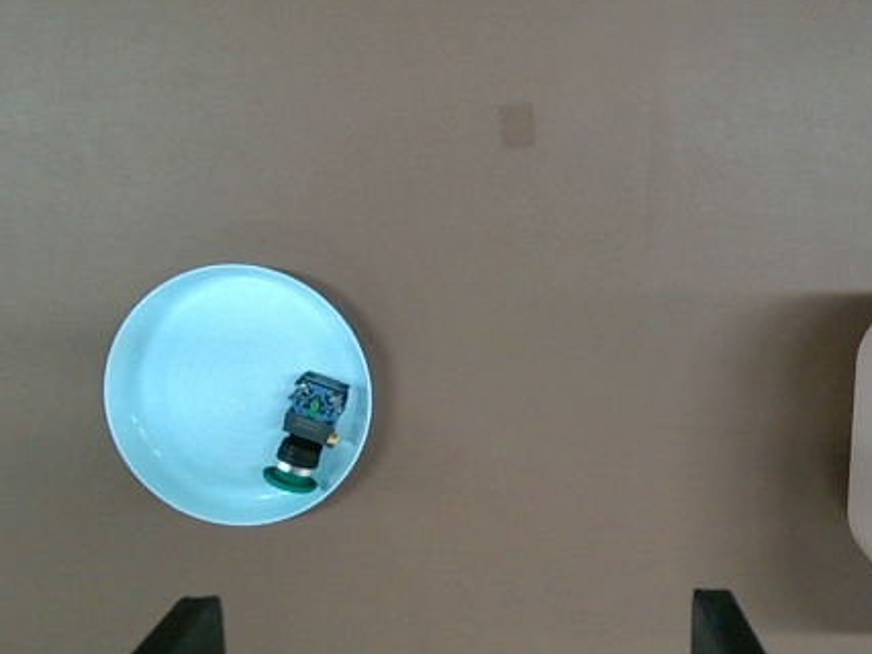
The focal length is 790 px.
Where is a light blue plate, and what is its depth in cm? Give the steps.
Pixel: (209, 354)
Opposite edges: (105, 395), (370, 395)
Apparent size = 370 - 105 = 265 px
True size ≈ 18.4 cm
Depth = focal length · true size / apparent size = 790 · 18.4 / 265 = 54.9 cm
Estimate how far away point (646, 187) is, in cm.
55.2
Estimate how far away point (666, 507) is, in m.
0.579
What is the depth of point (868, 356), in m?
0.521
